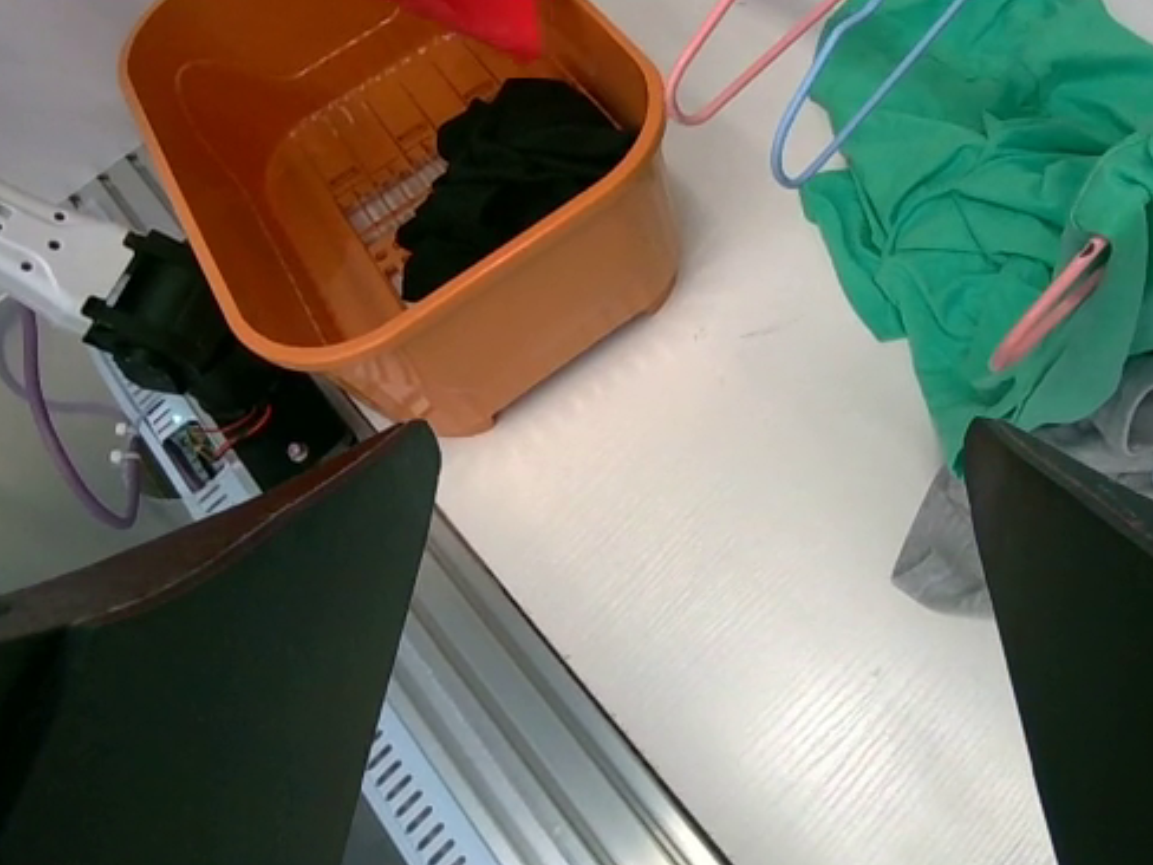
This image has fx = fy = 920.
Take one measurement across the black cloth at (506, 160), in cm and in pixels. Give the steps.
Real size ≈ 17.2 cm
Opposite edges: (398, 235), (591, 102)
Apparent size = √((591 - 398)² + (235 - 102)²) = 234 px
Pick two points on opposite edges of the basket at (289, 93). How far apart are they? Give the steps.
Real size ≈ 27.5 cm
Opposite edges: (204, 264), (644, 57)
Apparent size = √((644 - 204)² + (264 - 57)²) = 486 px
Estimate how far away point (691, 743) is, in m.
0.508
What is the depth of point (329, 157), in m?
0.751
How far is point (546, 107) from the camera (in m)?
0.611
